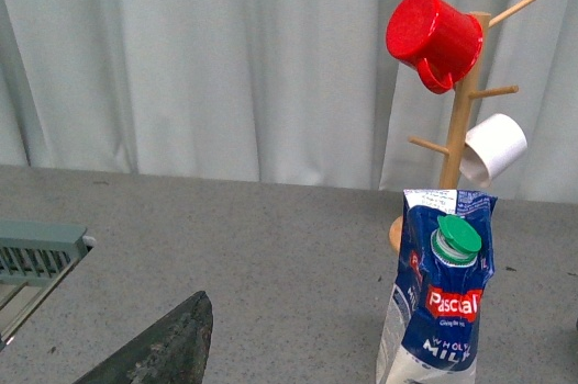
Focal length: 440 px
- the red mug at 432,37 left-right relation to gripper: Right
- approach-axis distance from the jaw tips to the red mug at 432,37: 34.7 centimetres
